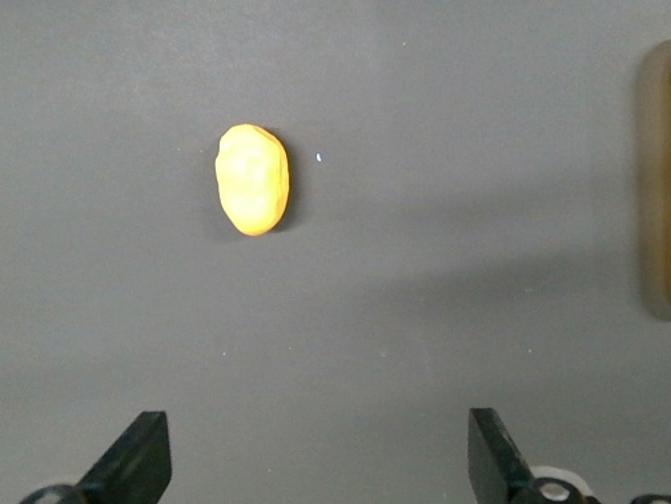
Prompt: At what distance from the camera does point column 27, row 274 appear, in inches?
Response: Around 20.1 in.

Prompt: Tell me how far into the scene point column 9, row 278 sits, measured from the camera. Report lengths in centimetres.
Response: Around 51.2 cm.

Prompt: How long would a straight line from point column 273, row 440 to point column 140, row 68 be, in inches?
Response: Around 15.3 in.

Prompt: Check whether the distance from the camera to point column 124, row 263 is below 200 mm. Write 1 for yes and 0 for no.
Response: 0

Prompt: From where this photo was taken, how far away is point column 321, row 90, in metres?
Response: Around 0.452 m.

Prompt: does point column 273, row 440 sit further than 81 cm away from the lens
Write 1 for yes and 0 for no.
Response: 0

